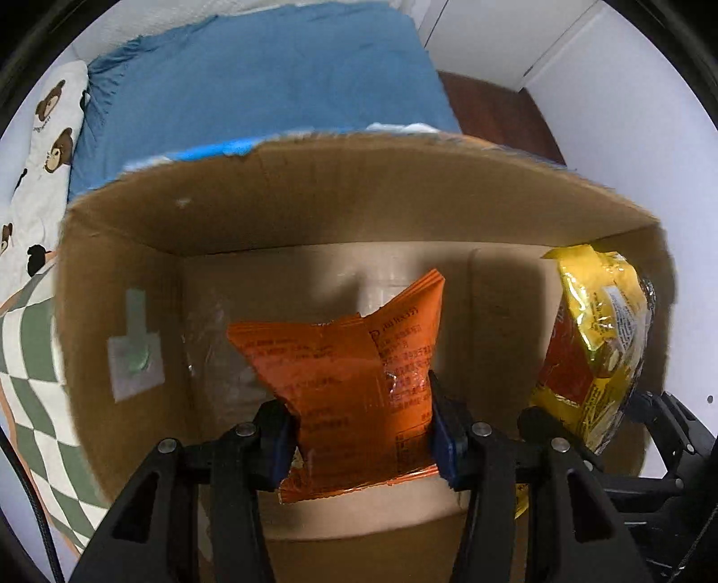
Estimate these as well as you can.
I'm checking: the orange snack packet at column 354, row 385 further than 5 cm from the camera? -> Yes.
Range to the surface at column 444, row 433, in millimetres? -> About 76 mm.
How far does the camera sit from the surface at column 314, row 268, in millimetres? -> About 169 mm.
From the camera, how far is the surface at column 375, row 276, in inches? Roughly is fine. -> About 7 in.
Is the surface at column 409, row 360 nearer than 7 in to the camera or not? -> Yes.
